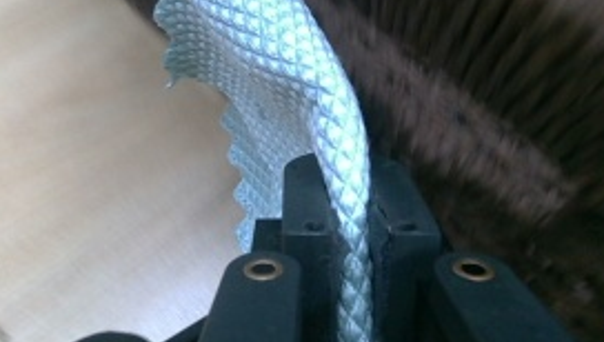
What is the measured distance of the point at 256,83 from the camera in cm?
11.4

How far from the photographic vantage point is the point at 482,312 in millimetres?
63

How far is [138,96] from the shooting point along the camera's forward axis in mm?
196

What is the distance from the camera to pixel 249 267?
0.073m

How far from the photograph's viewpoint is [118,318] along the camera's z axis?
158 mm

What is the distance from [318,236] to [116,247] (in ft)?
0.376

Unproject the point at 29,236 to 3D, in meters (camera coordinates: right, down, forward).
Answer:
(-0.097, 0.023, 0.168)

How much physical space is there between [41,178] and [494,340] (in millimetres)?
171

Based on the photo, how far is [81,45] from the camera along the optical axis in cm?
20.6

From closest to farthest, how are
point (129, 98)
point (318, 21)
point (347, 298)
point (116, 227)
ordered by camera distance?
point (347, 298)
point (318, 21)
point (116, 227)
point (129, 98)

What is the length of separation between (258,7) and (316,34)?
0.50 inches

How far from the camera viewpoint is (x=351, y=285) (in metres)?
0.086

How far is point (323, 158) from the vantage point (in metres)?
0.093

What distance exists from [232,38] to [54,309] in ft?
0.379

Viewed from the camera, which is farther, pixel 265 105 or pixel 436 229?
pixel 265 105

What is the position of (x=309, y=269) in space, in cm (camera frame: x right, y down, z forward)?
(0.1, 1.6, 7.8)

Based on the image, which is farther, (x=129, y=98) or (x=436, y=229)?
(x=129, y=98)

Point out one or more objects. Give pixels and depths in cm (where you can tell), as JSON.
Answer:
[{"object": "pale cloth", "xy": [287, 89], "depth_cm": 9.8}, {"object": "basket", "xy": [529, 89]}]
